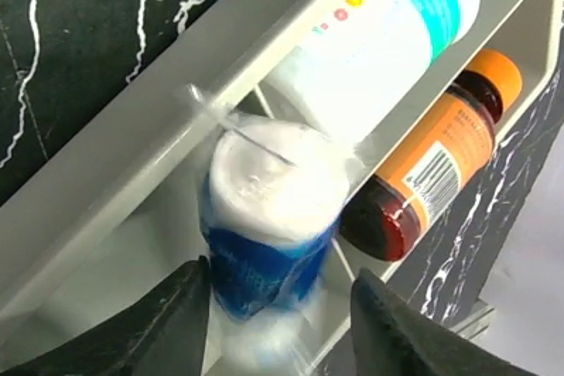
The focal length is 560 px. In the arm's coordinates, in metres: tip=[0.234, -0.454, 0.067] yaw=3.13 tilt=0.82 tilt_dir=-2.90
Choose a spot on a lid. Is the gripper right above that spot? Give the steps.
Lid: pixel (489, 62)
Going straight down, the gripper lands at: (174, 203)
Offset right in the image ~ 0.146 m
Offset up in the image ~ 0.009 m
Image right, in the arm's axes = (cos(yaw), sin(yaw)) = (cos(3.13), sin(3.13)) = (-1.000, 0.012)
Image up, in the arm's axes = (-sin(yaw), cos(yaw)) = (-0.012, -1.000)
Move = offset right * image right + offset up * image up = 0.146 * (-1.000, 0.012) + 0.009 * (-0.012, -1.000) = (-0.146, -0.007) m
New position = tip + move = (0.234, -0.454) + (-0.146, -0.007) = (0.088, -0.461) m
Distance to move = sqrt((-0.146)**2 + (-0.007)**2) = 0.146 m
Lined up (within 0.02 m)? 0.146 >= 0.02, so no
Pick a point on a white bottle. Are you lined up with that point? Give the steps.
White bottle: pixel (365, 55)
Going straight down, the gripper lands at: (174, 203)
Offset right in the image ~ 0.033 m
Offset up in the image ~ 0.051 m
Image right, in the arm's axes = (cos(yaw), sin(yaw)) = (cos(3.13), sin(3.13)) = (-1.000, 0.012)
Image up, in the arm's axes = (-sin(yaw), cos(yaw)) = (-0.012, -1.000)
Move = offset right * image right + offset up * image up = 0.033 * (-1.000, 0.012) + 0.051 * (-0.012, -1.000) = (-0.034, -0.051) m
New position = tip + move = (0.234, -0.454) + (-0.034, -0.051) = (0.200, -0.505) m
Distance to move = sqrt((-0.034)**2 + (-0.051)**2) = 0.061 m
Lined up (within 0.02 m)? 0.061 >= 0.02, so no
